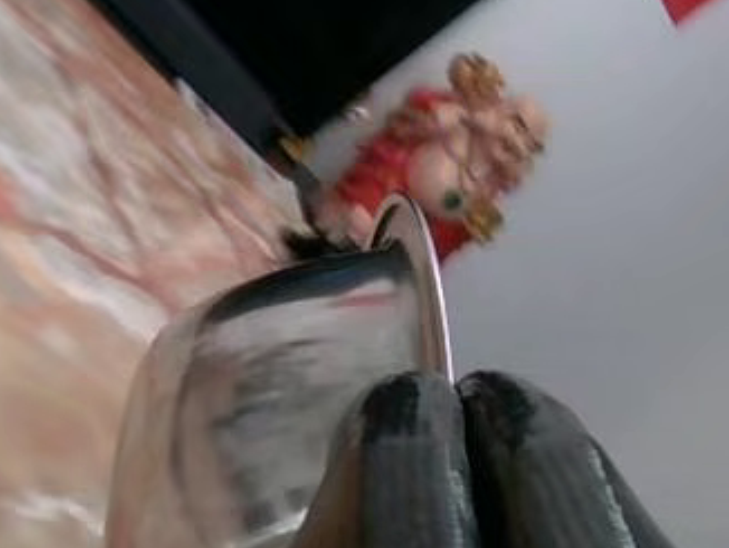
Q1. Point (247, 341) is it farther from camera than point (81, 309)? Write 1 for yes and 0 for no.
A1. 0

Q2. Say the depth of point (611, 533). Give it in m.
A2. 0.063

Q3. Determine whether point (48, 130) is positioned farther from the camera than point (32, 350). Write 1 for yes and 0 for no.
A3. 1

